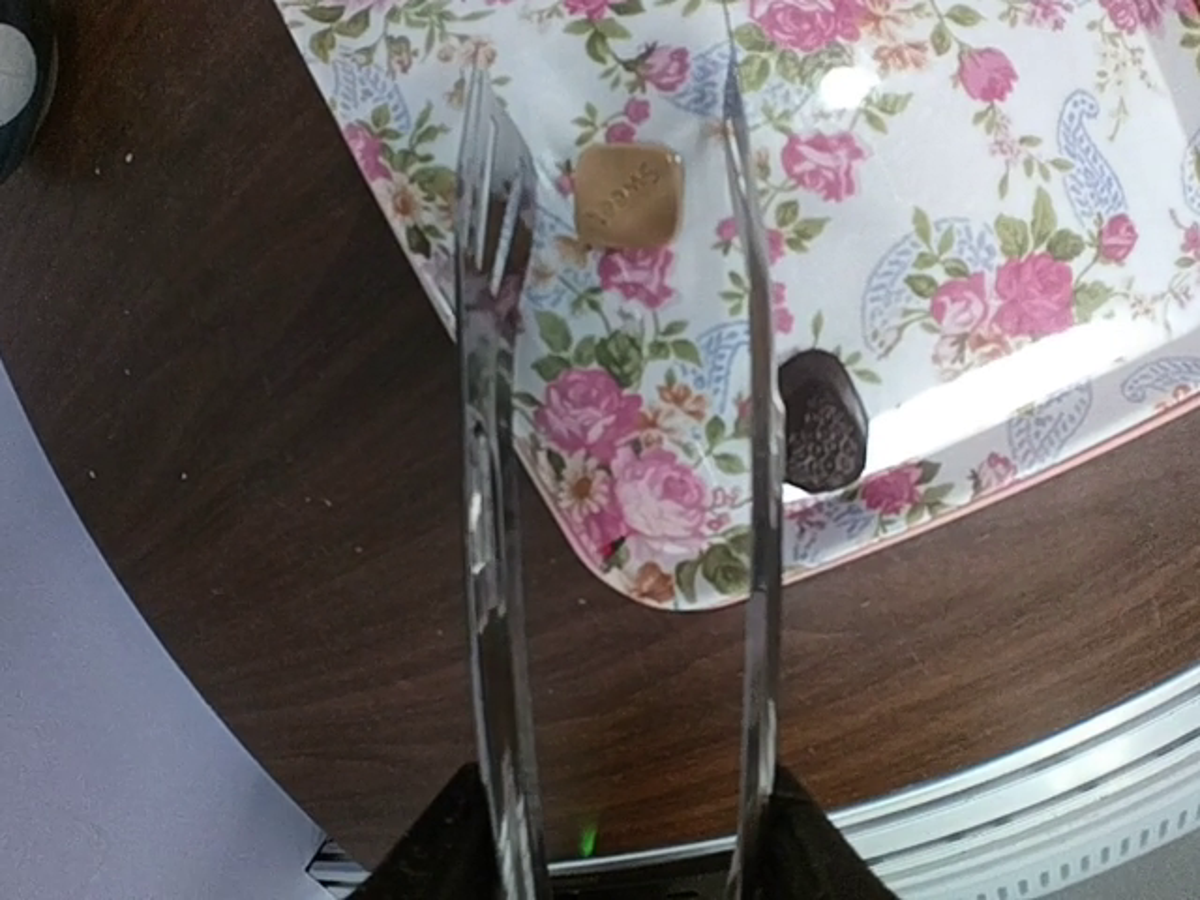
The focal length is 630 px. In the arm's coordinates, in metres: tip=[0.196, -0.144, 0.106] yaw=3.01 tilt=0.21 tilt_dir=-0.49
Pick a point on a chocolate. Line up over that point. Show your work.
Chocolate: pixel (822, 404)
Where the gripper would land: (688, 544)
Error right in the image ≈ 0.031 m
Error up in the image ≈ 0.046 m
Image right, in the arm's axes = (cos(yaw), sin(yaw)) = (cos(3.01), sin(3.01)) = (-0.991, 0.131)
Image up, in the arm's axes = (-sin(yaw), cos(yaw)) = (-0.131, -0.991)
Move = error right · image right + error up · image up = 0.031 · (-0.991, 0.131) + 0.046 · (-0.131, -0.991) = (-0.037, -0.042) m
Goal = tip + move = (0.196, -0.144) + (-0.037, -0.042) = (0.159, -0.186) m
Length of the move = √((-0.037)² + (-0.042)²) = 0.056 m
Lined up to begin with (within 0.02 m)? 0.056 ≥ 0.02, so no
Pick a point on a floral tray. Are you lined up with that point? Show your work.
Floral tray: pixel (977, 167)
Where the gripper would land: (688, 544)
Error right in the image ≈ 0.069 m
Error up in the image ≈ 0.107 m
Image right, in the arm's axes = (cos(yaw), sin(yaw)) = (cos(3.01), sin(3.01)) = (-0.991, 0.131)
Image up, in the arm's axes = (-sin(yaw), cos(yaw)) = (-0.131, -0.991)
Move = error right · image right + error up · image up = 0.069 · (-0.991, 0.131) + 0.107 · (-0.131, -0.991) = (-0.082, -0.097) m
Goal = tip + move = (0.196, -0.144) + (-0.082, -0.097) = (0.114, -0.241) m
Length of the move = √((-0.082)² + (-0.097)²) = 0.127 m
Lined up (within 0.02 m)? 0.127 ≥ 0.02, so no
